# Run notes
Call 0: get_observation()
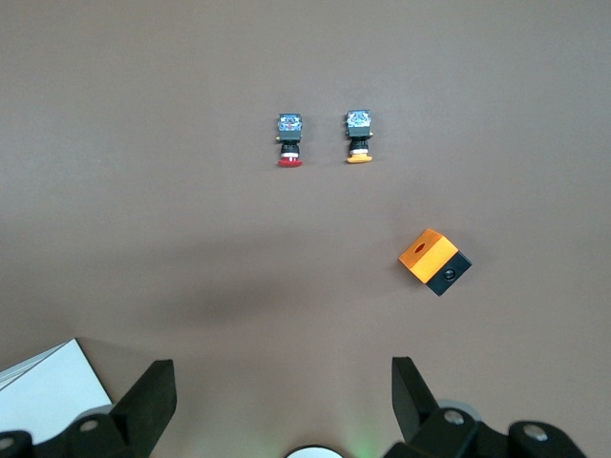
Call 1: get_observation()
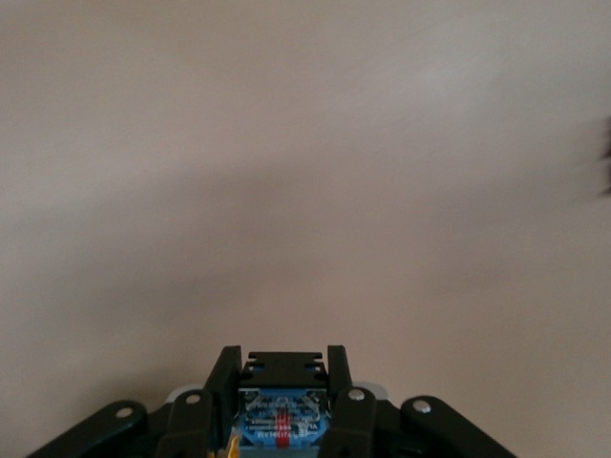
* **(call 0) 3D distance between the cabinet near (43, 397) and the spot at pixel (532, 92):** 882mm.
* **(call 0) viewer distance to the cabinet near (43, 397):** 544mm.
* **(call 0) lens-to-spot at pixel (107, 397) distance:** 662mm.
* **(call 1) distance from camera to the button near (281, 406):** 135mm.
